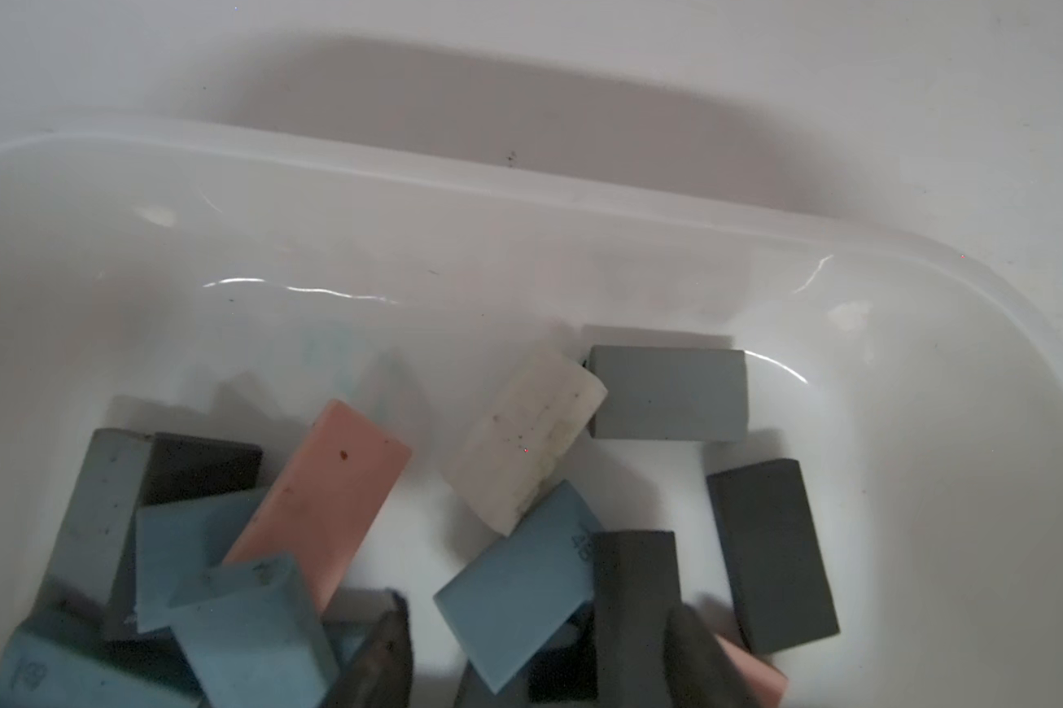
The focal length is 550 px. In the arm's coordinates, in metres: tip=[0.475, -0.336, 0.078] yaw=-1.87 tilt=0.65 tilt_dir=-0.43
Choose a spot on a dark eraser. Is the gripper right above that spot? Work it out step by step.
Dark eraser: at (634, 639)
Spot straight below the gripper: (515, 567)
Error right in the image: about 0.029 m
Error up in the image: about -0.017 m
Image right, in the arm's axes = (cos(yaw), sin(yaw)) = (cos(-1.87), sin(-1.87)) = (-0.295, -0.956)
Image up, in the arm's axes = (-sin(yaw), cos(yaw)) = (0.956, -0.295)
Move = error right * image right + error up * image up = 0.029 * (-0.295, -0.956) + (-0.017) * (0.956, -0.295) = (-0.025, -0.023) m
Goal = tip + move = (0.475, -0.336) + (-0.025, -0.023) = (0.450, -0.359) m
Length of the move = sqrt((-0.025)^2 + (-0.023)^2) = 0.034 m
Lined up (within 0.02 m)? 0.034 >= 0.02, so no
